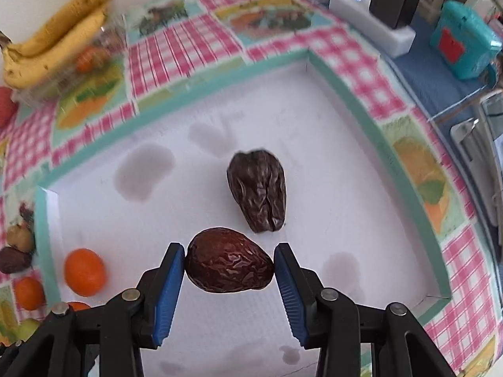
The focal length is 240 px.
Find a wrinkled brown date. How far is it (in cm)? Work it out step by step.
Location: (222, 262)
Opposite edges: (229, 229), (229, 292)
Apparent size = 292 - 229 = 63 px
True size ≈ 3.1 cm
Distance = focal length · true size / apparent size = 240 · 3.1 / 63 = 11.8 cm
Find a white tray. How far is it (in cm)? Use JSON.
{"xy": [132, 194], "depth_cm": 19.5}
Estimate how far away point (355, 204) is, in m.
0.16
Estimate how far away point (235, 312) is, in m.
0.15
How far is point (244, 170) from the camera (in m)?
0.15
